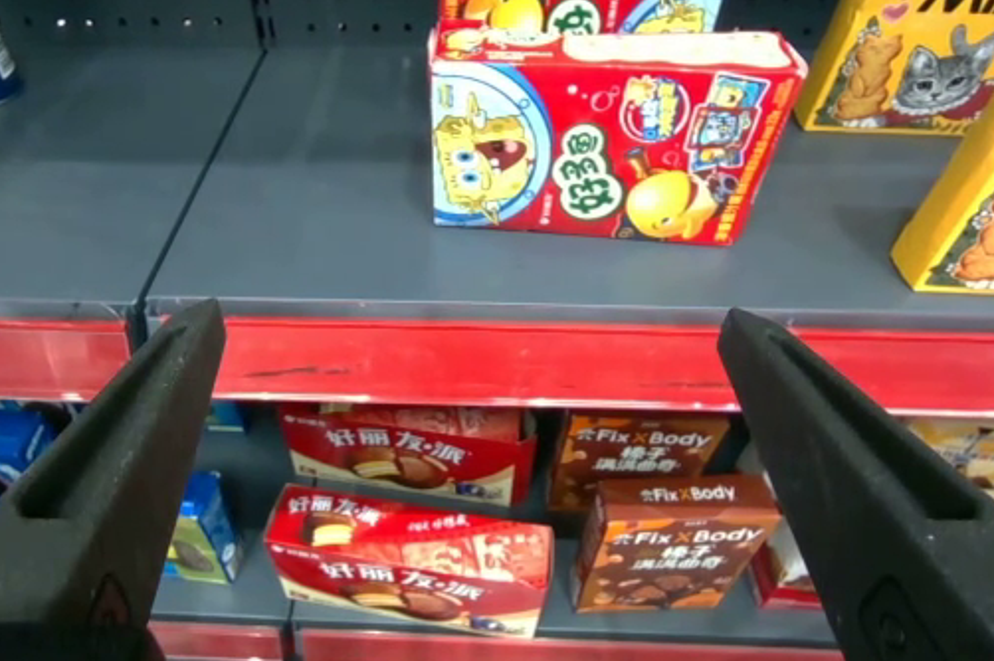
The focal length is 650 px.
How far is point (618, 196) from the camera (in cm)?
32.6
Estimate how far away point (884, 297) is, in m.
0.31
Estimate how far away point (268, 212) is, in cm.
35.2
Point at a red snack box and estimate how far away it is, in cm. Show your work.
Pixel: (612, 127)
Opposite edges: (431, 126), (776, 140)
Apparent size = sqrt((776 - 431)^2 + (140 - 126)^2) = 345 px
True size: about 16.0 cm
Depth = focal length * true size / apparent size = 650 * 16.0 / 345 = 30.1 cm
